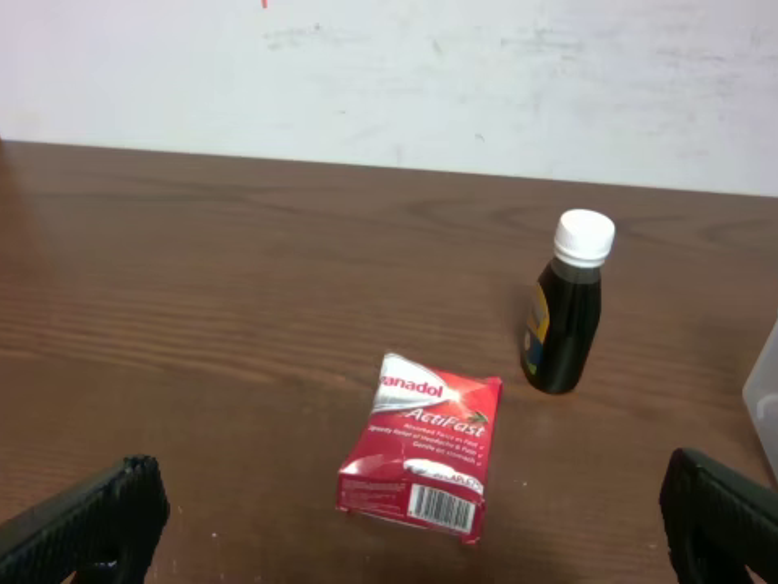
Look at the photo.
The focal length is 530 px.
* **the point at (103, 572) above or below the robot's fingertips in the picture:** Below.
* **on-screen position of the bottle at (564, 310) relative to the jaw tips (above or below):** Above.
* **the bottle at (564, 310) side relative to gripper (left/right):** Right.
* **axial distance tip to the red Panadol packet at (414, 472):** 10.9 cm.
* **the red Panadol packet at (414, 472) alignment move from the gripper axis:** 0.7 cm to the right / 10.7 cm down.
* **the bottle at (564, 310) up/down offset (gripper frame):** 6.4 cm down.
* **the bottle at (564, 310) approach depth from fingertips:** 18.6 cm.
